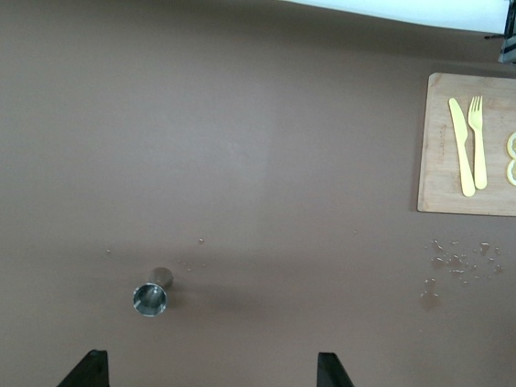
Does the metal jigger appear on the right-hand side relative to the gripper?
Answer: No
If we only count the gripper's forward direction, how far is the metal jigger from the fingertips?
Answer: 365 mm
